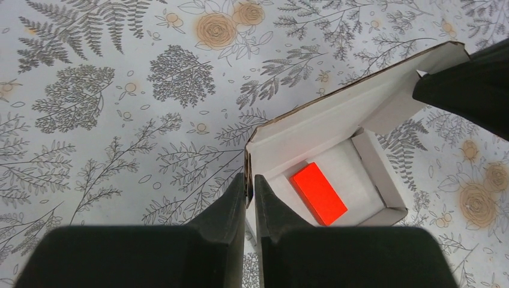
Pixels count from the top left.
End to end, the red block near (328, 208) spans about 2.0 in.
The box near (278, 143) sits 5.7 in from the camera.
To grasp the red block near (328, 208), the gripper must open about 1.0 in.
